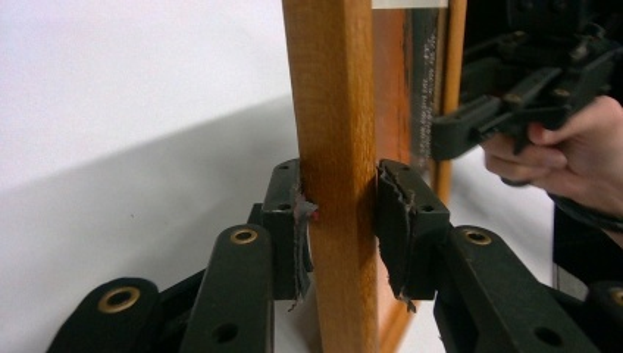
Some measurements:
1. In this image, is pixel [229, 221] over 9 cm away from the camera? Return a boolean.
true
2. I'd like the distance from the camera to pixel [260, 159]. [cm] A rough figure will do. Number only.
22
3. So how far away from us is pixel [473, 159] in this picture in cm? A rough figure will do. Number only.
37
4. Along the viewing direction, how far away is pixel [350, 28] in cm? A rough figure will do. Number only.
8
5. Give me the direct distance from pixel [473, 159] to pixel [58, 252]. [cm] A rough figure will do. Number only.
38
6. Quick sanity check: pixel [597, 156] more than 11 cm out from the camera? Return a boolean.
true
